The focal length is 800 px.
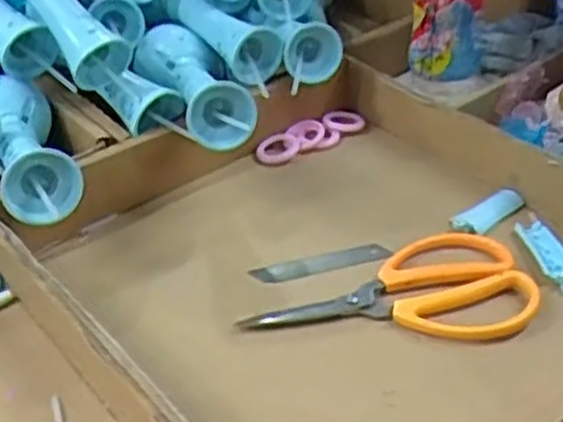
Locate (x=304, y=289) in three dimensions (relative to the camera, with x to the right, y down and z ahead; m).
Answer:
(0.015, 0.054, 0.545)

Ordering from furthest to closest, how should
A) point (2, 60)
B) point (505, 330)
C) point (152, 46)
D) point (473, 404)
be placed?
point (152, 46)
point (2, 60)
point (505, 330)
point (473, 404)

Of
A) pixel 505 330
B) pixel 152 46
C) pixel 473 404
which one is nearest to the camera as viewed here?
pixel 473 404

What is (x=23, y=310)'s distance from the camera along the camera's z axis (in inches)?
21.04

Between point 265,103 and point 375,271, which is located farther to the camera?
point 265,103

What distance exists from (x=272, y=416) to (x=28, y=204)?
0.207m

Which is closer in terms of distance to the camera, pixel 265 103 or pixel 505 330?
pixel 505 330

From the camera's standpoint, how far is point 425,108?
0.656 metres

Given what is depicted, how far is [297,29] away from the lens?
672 millimetres

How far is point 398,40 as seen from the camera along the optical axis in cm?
72.1

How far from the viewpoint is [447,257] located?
1.808 feet

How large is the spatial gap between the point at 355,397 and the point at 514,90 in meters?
0.341

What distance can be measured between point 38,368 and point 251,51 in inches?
12.30

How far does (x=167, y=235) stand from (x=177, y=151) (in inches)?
2.93

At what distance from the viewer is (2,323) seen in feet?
1.729

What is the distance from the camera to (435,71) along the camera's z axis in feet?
2.216

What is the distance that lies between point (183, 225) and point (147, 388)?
0.202 meters

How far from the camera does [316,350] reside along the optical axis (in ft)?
1.618

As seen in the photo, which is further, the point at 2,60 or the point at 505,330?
the point at 2,60

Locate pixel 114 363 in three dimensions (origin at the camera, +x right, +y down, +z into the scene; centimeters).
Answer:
(-9.1, 8.4, 43.9)

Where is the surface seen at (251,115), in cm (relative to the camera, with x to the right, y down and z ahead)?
(-2.2, -6.9, 57.5)

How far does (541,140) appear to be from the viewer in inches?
26.25

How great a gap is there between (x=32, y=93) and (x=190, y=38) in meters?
0.140
